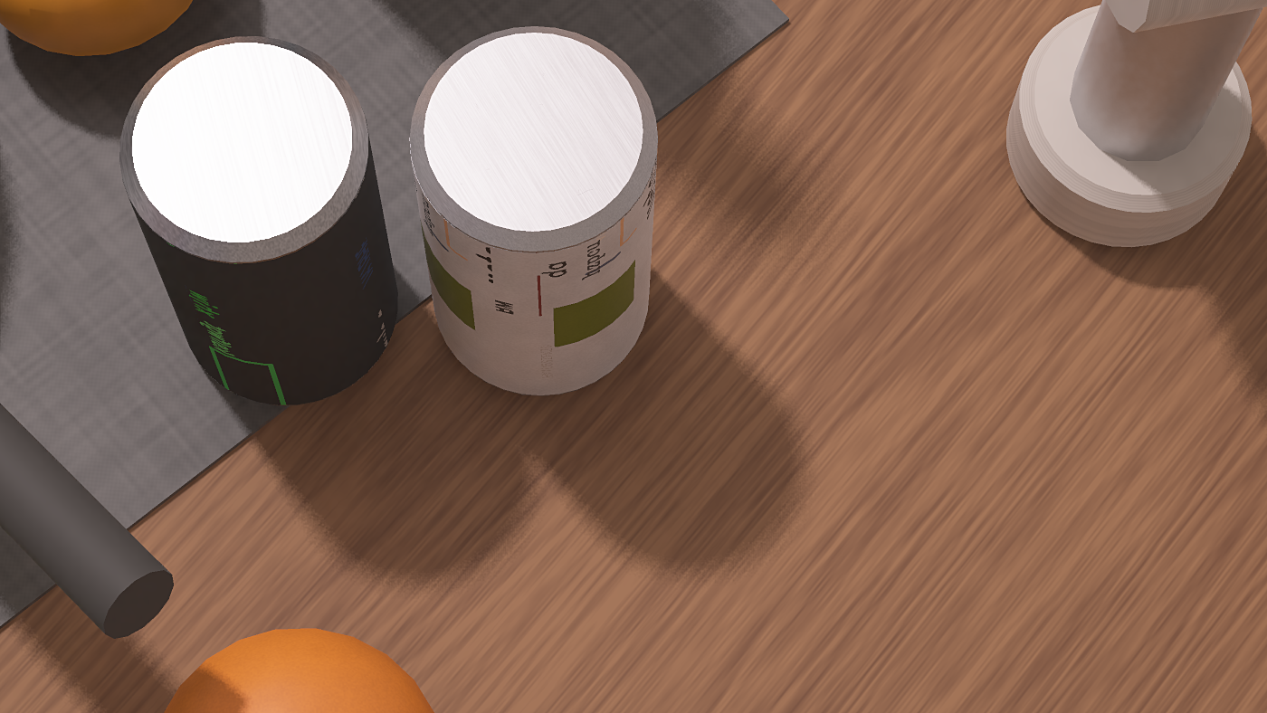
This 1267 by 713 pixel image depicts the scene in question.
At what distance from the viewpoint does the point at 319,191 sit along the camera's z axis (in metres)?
0.69

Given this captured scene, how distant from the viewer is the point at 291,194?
27.10 inches

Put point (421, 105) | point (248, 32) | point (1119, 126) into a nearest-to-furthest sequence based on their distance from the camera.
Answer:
point (421, 105) → point (1119, 126) → point (248, 32)

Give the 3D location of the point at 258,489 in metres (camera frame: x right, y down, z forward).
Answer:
(-0.113, 0.040, 0.790)

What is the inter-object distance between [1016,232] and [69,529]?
12.61 inches

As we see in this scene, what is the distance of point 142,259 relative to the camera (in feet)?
2.67

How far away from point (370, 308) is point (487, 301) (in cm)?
4.7

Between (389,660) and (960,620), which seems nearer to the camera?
(389,660)

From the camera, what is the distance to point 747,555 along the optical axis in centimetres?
78.5

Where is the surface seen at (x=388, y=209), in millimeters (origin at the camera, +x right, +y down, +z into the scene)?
(-76, -46, 820)

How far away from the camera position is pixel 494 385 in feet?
2.61

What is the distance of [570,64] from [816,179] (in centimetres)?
14.8

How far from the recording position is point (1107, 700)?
772 mm

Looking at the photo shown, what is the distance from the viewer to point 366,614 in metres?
0.78

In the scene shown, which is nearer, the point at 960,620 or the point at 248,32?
the point at 960,620

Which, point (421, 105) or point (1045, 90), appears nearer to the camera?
point (421, 105)

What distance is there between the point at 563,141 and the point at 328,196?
0.06 meters

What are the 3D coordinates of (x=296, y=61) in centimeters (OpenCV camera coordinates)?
(-9.0, -7.9, 70.2)

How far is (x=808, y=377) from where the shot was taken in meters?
0.81

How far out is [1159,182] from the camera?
31.15 inches

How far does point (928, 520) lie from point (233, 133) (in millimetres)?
242

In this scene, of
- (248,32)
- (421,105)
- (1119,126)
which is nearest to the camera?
(421,105)

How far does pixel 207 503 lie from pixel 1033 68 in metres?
0.28
